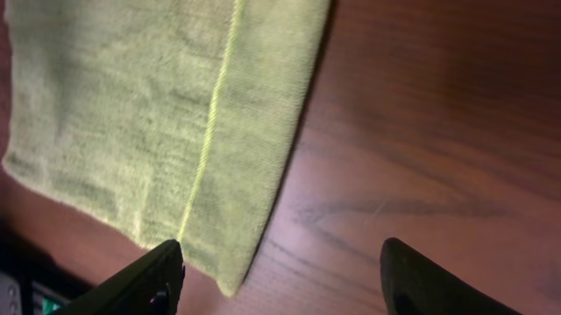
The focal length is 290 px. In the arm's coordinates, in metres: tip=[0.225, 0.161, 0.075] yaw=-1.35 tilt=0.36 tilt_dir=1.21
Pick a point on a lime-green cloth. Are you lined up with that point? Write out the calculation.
Lime-green cloth: at (160, 83)
Going straight down, the gripper lands at: (321, 182)
Offset right in the image ≈ -0.113 m
Offset up in the image ≈ 0.060 m
Image right, in the arm's axes = (cos(yaw), sin(yaw)) = (cos(-1.35), sin(-1.35)) = (0.219, -0.976)
Image up, in the arm's axes = (-sin(yaw), cos(yaw)) = (0.976, 0.219)
Move = offset right × image right + offset up × image up = -0.113 × (0.219, -0.976) + 0.060 × (0.976, 0.219) = (0.034, 0.123) m
New position = tip + move = (0.225, 0.161) + (0.034, 0.123) = (0.259, 0.284) m
Length of the move = √(0.034² + 0.123²) = 0.128 m
Lined up (within 0.02 m)? 0.128 ≥ 0.02, so no
